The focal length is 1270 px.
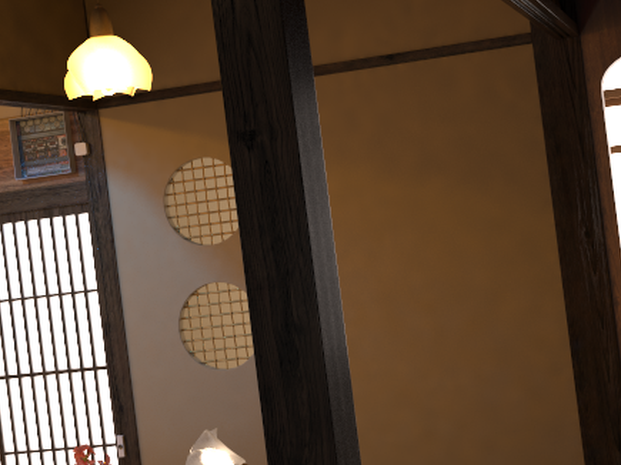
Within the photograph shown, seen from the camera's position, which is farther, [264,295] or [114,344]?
[114,344]

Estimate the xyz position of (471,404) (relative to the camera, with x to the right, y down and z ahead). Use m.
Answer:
(0.73, 0.78, 5.71)

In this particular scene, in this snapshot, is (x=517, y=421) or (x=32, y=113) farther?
(x=32, y=113)

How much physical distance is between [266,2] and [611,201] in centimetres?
392

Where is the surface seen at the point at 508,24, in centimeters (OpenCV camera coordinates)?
(88, -93, 557)

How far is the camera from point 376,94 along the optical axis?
579cm

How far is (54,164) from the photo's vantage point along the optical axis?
20.7ft

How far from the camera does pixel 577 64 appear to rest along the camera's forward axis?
18.0ft

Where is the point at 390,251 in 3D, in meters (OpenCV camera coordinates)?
(0.37, 0.09, 5.80)

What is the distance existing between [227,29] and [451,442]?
419cm

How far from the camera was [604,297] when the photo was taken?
548cm

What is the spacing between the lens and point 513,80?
5578 millimetres

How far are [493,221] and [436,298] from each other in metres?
0.44

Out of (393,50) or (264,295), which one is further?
(393,50)

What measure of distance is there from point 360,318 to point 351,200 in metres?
0.55

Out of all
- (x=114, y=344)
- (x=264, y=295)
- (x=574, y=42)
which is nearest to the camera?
(x=264, y=295)

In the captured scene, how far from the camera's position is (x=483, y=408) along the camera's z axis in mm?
5693

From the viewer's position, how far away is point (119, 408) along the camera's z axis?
20.6 ft

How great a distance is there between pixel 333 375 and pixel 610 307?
387 cm

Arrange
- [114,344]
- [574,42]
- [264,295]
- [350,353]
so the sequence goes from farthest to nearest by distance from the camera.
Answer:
[114,344]
[350,353]
[574,42]
[264,295]

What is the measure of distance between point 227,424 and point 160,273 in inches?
31.2

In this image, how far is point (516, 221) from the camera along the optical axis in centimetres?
561

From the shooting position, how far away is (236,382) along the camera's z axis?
608 centimetres
